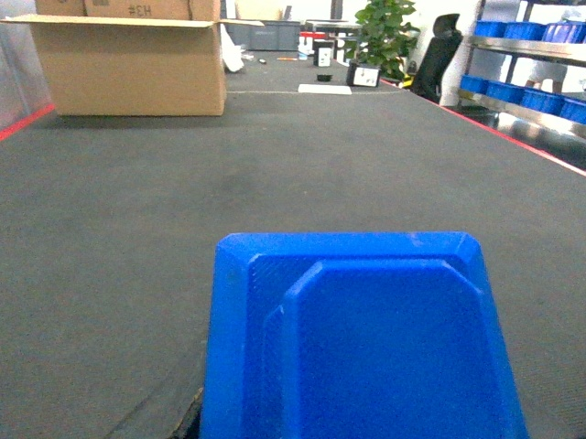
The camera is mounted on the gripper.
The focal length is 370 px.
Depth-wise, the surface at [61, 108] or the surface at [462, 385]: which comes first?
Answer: The surface at [462, 385].
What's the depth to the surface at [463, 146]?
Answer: Around 94.2 cm.
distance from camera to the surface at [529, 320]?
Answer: Around 40.4 cm.
